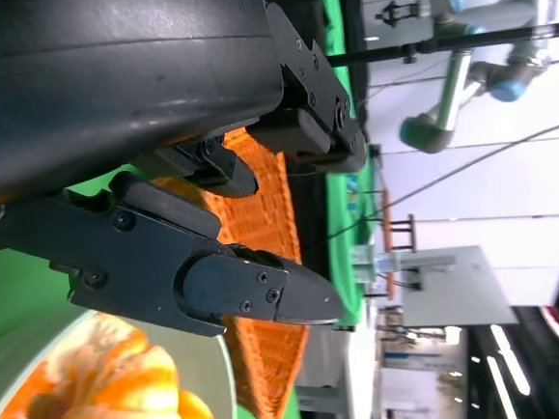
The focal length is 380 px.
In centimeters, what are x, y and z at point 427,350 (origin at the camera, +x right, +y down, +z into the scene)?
(176.3, 168.8, 445.0)

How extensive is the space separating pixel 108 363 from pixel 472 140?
6.015 ft

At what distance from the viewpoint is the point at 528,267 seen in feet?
6.02

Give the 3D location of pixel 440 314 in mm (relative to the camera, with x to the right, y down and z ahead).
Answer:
(526, 342, 1218)

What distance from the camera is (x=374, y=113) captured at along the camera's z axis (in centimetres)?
172.7

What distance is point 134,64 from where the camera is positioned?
2.52 inches

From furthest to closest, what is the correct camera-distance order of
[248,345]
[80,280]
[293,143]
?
[248,345] → [293,143] → [80,280]

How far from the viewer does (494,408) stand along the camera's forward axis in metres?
4.35

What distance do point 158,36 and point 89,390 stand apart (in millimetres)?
170

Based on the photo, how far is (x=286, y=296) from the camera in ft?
0.36

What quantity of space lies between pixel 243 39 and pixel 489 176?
1890mm

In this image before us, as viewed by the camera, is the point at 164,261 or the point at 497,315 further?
the point at 497,315

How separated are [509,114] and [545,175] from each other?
32.2 centimetres

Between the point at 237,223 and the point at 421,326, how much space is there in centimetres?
96.5

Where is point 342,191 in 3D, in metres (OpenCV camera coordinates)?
(0.149, -0.042, 0.898)

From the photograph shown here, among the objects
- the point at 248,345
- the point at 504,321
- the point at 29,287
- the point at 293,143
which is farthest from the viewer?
the point at 504,321

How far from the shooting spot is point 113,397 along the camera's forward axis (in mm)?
170

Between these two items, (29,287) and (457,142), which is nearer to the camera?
(29,287)

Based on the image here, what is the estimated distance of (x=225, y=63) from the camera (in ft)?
0.25

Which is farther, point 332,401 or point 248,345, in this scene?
point 332,401

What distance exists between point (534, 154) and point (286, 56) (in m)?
1.90

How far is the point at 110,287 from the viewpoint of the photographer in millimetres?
84

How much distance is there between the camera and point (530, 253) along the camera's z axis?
178.6cm
